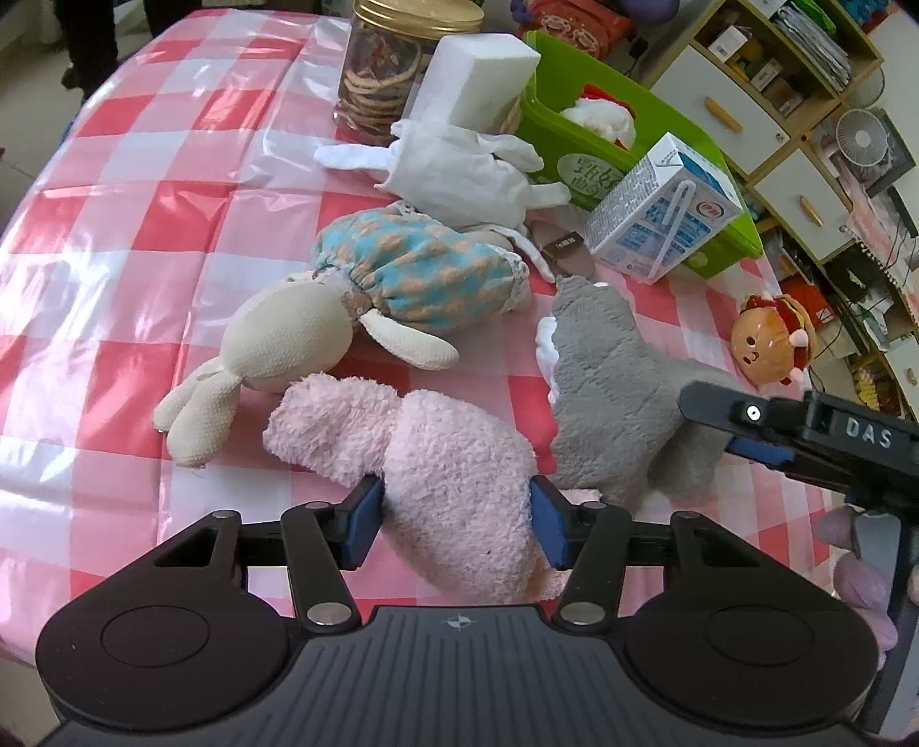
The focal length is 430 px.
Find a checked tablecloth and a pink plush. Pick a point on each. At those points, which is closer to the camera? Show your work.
Checked tablecloth: at (143, 229), depth ≈ 18.4 cm
Pink plush: at (436, 459), depth ≈ 12.9 cm
Comparison: 12.9 < 18.4
Answer: pink plush
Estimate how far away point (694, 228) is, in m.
0.244
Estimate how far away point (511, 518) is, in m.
0.125
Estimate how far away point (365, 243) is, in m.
0.172
